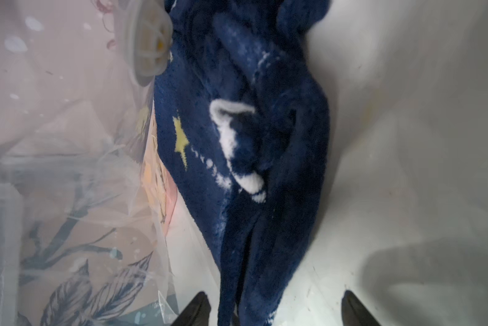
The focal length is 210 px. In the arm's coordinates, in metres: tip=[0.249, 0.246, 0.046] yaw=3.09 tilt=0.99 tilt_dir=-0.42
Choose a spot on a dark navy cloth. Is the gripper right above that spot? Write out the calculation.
Dark navy cloth: at (241, 104)
Where the gripper would land: (328, 273)
Offset right in the picture ≈ -0.026 m
Offset up in the picture ≈ 0.085 m
Picture right, in the arm's axes = (cos(yaw), sin(yaw)) = (cos(3.09), sin(3.09)) = (-0.999, 0.052)
Picture up, in the arm's axes = (-sin(yaw), cos(yaw)) = (-0.052, -0.999)
Move = offset right * picture right + offset up * picture up = -0.026 * (-0.999, 0.052) + 0.085 * (-0.052, -0.999) = (0.022, -0.086) m
New position = tip + move = (0.249, 0.246) + (0.022, -0.086) = (0.271, 0.160) m
Distance to move = sqrt(0.022^2 + (-0.086)^2) = 0.089 m
Lined up (within 0.02 m)? 0.089 >= 0.02, so no
